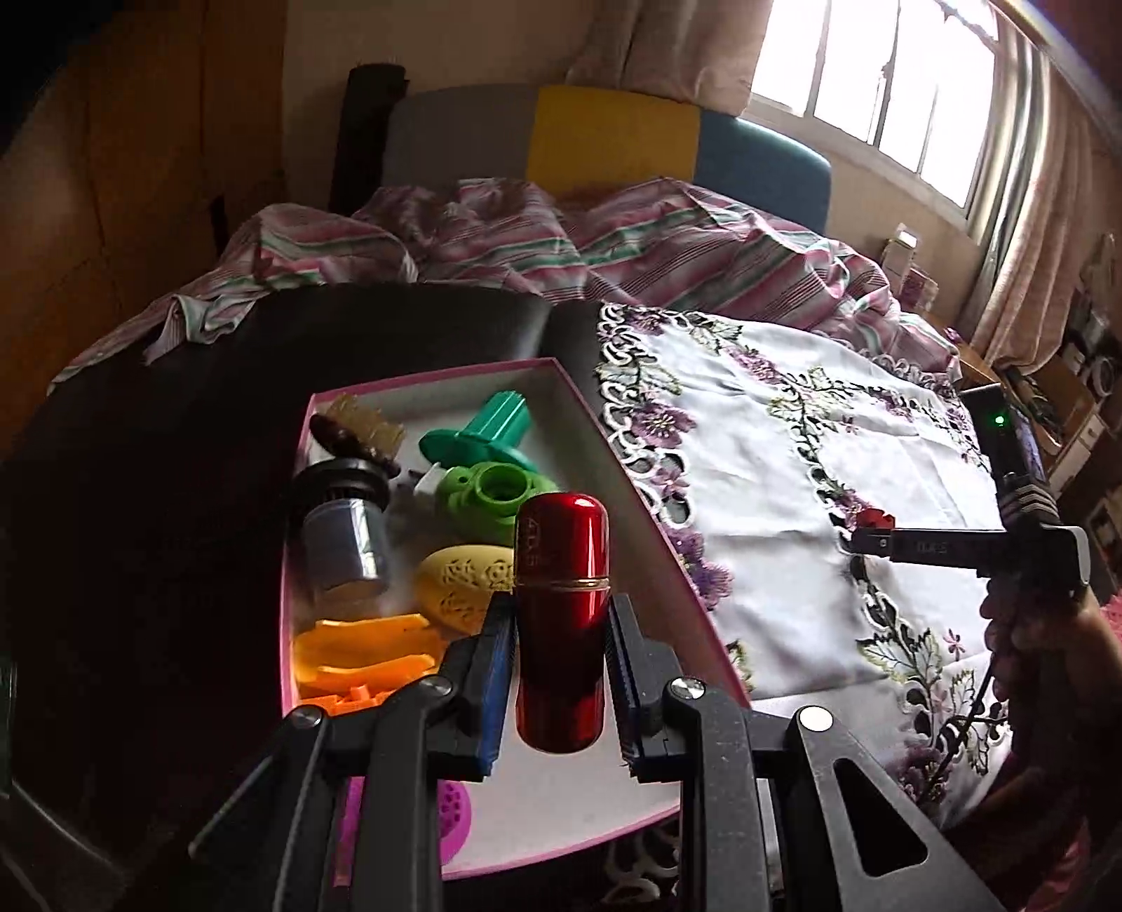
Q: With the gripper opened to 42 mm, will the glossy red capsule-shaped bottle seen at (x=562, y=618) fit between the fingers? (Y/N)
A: Y
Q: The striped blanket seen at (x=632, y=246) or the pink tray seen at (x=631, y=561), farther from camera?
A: striped blanket
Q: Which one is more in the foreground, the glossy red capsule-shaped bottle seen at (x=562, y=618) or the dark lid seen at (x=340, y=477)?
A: glossy red capsule-shaped bottle
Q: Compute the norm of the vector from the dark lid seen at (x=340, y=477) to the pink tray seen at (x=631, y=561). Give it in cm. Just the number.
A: 16.0
